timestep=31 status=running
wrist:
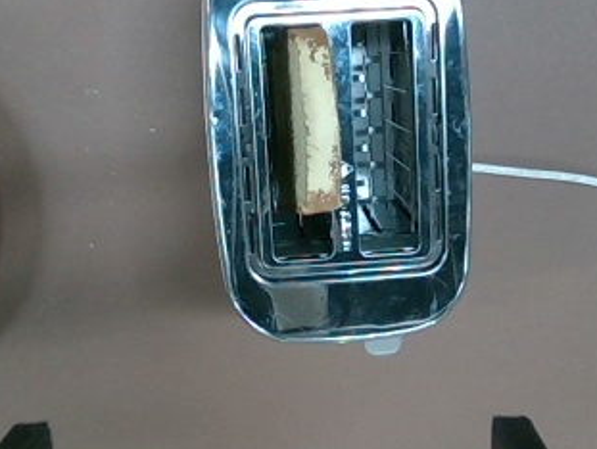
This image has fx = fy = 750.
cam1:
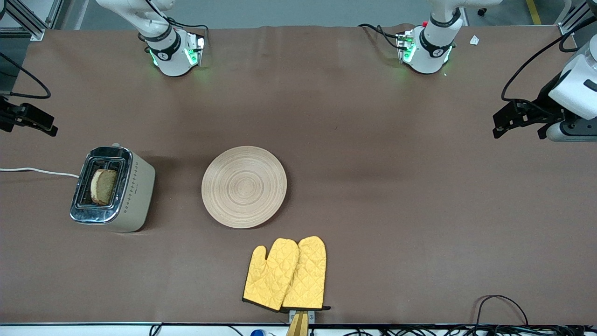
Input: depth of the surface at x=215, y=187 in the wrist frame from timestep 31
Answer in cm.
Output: 44.3
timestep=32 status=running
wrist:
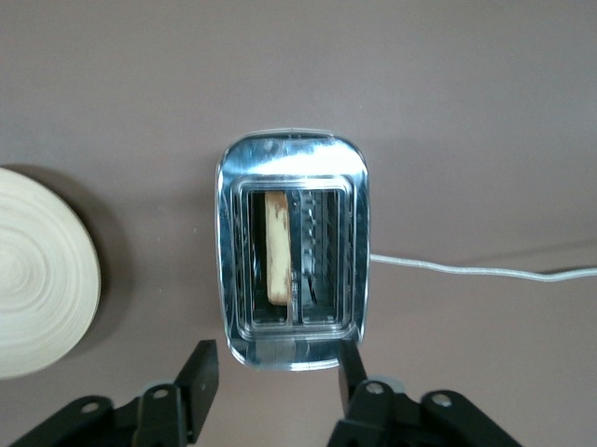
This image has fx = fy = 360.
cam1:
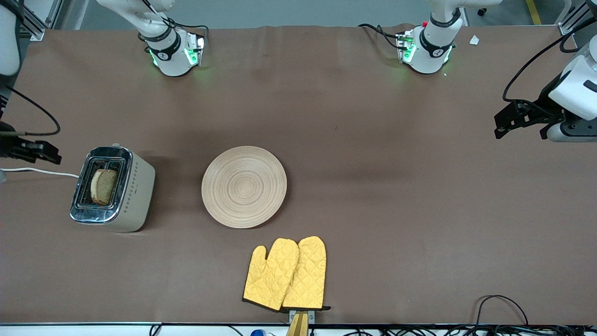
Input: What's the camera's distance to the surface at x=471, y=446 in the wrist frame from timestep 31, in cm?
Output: 67.4
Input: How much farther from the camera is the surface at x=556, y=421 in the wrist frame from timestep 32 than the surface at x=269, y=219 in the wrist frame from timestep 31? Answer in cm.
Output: 17.5
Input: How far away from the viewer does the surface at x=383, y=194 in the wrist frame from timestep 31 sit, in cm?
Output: 53.8
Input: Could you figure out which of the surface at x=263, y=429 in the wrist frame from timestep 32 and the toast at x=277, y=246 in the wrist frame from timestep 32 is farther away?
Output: surface at x=263, y=429 in the wrist frame from timestep 32
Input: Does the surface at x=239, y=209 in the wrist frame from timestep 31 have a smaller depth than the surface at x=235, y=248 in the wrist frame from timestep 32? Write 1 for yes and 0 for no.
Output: 0
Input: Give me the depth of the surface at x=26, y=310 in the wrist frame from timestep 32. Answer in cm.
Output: 52.2
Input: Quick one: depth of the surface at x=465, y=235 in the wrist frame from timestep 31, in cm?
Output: 45.1
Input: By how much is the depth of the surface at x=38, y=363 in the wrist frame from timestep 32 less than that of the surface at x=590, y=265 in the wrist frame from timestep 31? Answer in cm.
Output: 12.4
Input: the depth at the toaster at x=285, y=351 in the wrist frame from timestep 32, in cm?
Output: 37.7
